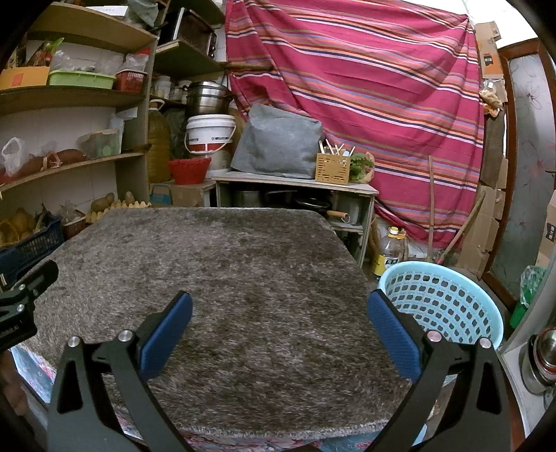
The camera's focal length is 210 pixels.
Need depth of the surface at (355,314) from the camera. (in millimeters) 245 millimeters.
Which is nearest the camera out of the surface at (288,174) and the surface at (228,112)? The surface at (288,174).
The surface at (258,104) is how far from the camera (millimeters)? 1009 millimeters.
Is the surface at (277,329) further away from the camera than the surface at (375,115)? (Y/N) N.
Tell me how far it is between the surface at (288,174) and the surface at (355,314). (in millimeters) 856 millimeters.
